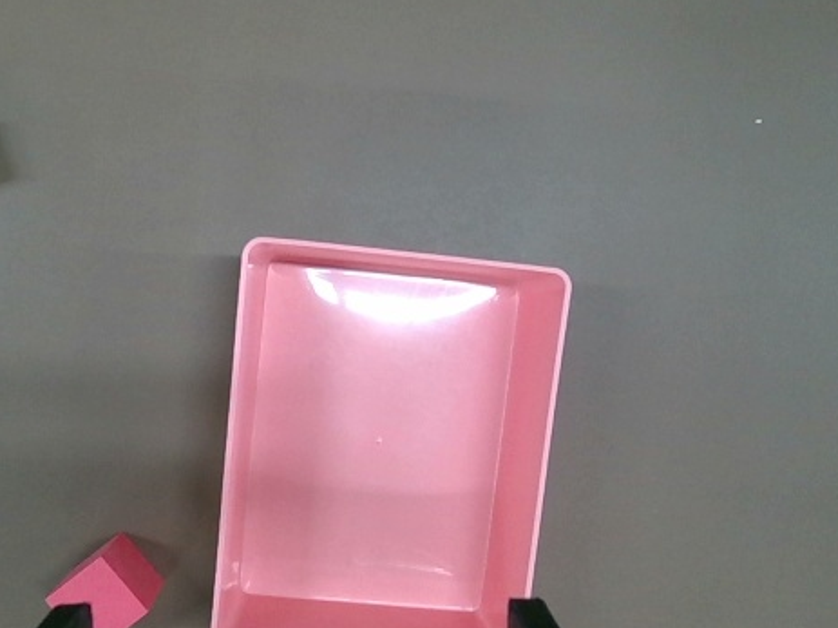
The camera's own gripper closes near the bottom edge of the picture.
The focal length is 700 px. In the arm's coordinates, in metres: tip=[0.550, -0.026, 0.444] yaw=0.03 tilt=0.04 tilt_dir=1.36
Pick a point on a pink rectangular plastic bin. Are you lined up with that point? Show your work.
Pink rectangular plastic bin: at (393, 380)
Going straight down, the gripper lands at: (326, 386)
Gap right in the image ≈ 0.058 m
Gap up in the image ≈ 0.004 m
Image right, in the arm's axes = (cos(yaw), sin(yaw)) = (cos(0.03), sin(0.03)) = (1.000, 0.030)
Image up, in the arm's axes = (-sin(yaw), cos(yaw)) = (-0.030, 1.000)
Move = gap right × image right + gap up × image up = 0.058 × (1.000, 0.030) + 0.004 × (-0.030, 1.000) = (0.058, 0.006) m
Goal = tip + move = (0.550, -0.026) + (0.058, 0.006) = (0.608, -0.020) m
Length of the move = √(0.058² + 0.006²) = 0.058 m
Lined up (within 0.02 m)? 0.058 ≥ 0.02, so no
